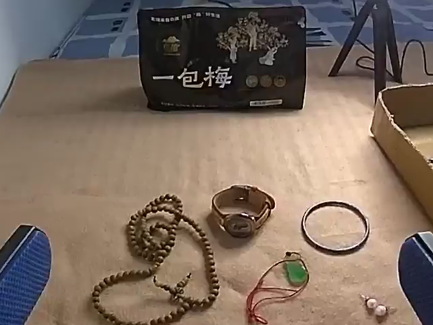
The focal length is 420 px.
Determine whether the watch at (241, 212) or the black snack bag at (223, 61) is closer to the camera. the watch
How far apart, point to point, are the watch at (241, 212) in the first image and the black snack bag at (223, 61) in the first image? 23.7cm
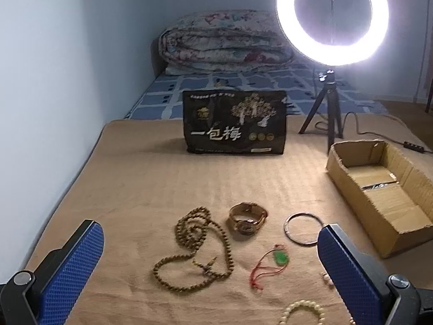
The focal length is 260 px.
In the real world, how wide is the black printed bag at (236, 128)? 14.7cm
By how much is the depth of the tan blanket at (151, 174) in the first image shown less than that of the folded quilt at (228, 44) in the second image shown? 75.2cm
